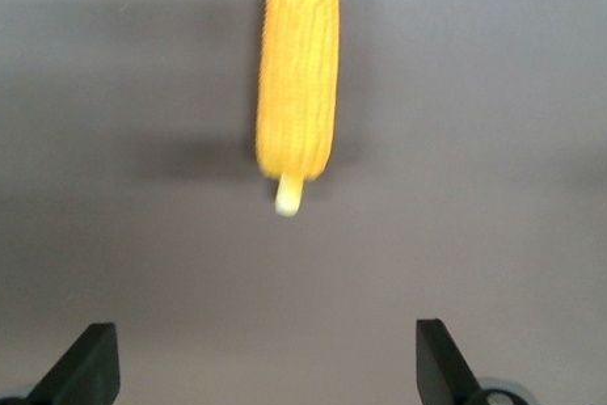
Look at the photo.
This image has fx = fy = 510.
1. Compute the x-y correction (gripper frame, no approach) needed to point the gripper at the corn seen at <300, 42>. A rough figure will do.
Right by 1 cm, up by 10 cm.
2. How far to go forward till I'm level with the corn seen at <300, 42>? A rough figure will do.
About 15 cm.
